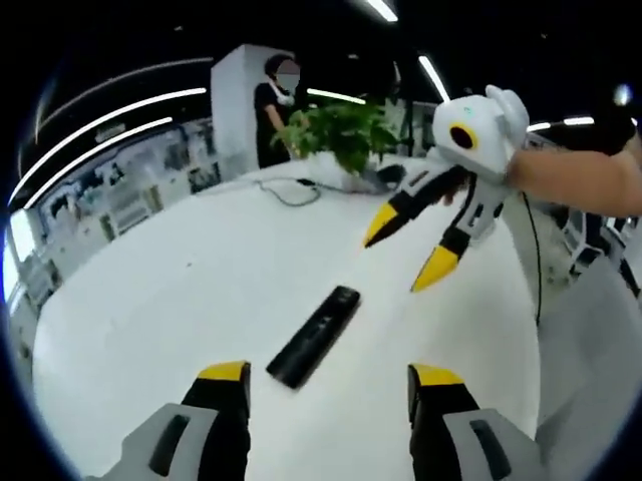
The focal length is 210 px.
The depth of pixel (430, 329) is 0.24 m.
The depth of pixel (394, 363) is 0.21 m.
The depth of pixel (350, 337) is 0.24 m.
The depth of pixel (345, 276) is 0.33 m.
